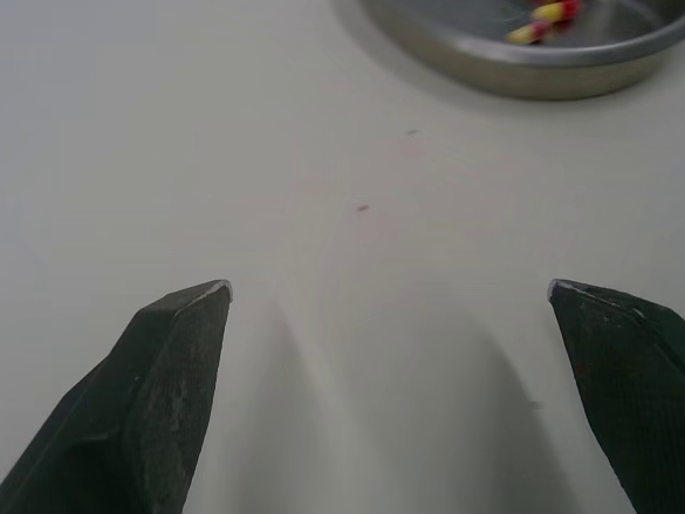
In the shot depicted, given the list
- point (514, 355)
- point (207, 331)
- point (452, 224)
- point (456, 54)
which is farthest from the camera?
point (456, 54)

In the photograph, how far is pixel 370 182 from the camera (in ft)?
0.49

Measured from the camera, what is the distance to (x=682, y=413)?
6.1cm

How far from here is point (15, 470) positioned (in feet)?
0.19

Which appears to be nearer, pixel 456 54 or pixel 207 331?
pixel 207 331

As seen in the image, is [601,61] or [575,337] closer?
[575,337]

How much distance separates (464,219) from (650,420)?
0.08 meters

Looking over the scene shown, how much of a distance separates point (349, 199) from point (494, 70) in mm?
72

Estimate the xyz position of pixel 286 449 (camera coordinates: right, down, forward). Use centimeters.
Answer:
(-1.3, 4.4, 10.7)

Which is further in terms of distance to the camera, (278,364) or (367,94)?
(367,94)

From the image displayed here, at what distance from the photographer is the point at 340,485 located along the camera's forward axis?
4.04 inches

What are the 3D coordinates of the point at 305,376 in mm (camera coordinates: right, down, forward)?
(-9, 30, 117)

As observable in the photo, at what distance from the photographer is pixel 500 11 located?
7.83 inches

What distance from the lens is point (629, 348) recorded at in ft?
0.24

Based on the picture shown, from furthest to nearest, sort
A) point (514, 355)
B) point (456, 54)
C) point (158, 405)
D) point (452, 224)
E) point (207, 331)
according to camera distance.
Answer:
point (456, 54) → point (452, 224) → point (514, 355) → point (207, 331) → point (158, 405)

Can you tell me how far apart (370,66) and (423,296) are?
0.10 metres

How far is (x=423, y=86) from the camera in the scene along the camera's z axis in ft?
0.56

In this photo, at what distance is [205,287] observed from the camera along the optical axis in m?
0.10

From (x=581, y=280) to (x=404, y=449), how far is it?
64mm

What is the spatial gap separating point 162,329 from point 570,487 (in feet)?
0.29

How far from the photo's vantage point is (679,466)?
0.204 ft

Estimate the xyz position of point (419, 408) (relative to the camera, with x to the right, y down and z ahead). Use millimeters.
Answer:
(19, 36, 110)

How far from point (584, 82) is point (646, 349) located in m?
0.12
